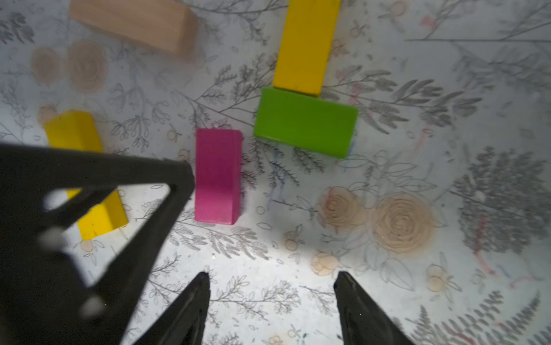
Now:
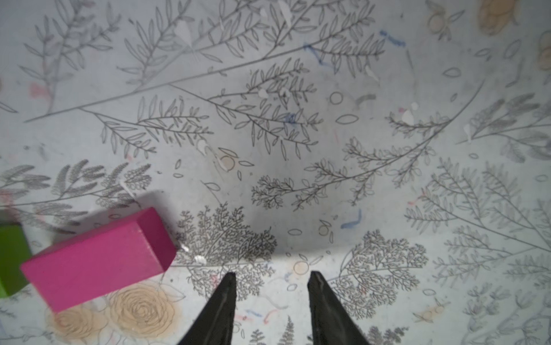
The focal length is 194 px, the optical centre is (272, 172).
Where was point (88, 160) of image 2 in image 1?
[433, 81]
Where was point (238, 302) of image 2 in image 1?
[494, 252]
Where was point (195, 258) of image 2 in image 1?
[476, 192]
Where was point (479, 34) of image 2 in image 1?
out of view
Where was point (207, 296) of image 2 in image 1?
[467, 233]
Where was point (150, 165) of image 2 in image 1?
[481, 99]
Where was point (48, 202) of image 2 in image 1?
[383, 103]
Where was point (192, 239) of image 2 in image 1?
[483, 174]
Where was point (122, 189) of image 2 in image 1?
[447, 111]
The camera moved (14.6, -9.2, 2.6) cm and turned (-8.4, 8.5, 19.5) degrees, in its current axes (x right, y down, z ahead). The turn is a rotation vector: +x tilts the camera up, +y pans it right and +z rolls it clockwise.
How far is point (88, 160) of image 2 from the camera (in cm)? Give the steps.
Same point in image 1: (433, 81)
Lens distortion: small, but non-square pixels can throw off triangulation
Depth by eye ≈ 9.4 cm
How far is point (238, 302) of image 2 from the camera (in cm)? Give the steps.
Same point in image 1: (494, 252)
Lens distortion: small, but non-square pixels can throw off triangulation
Depth by eye ≈ 11.8 cm
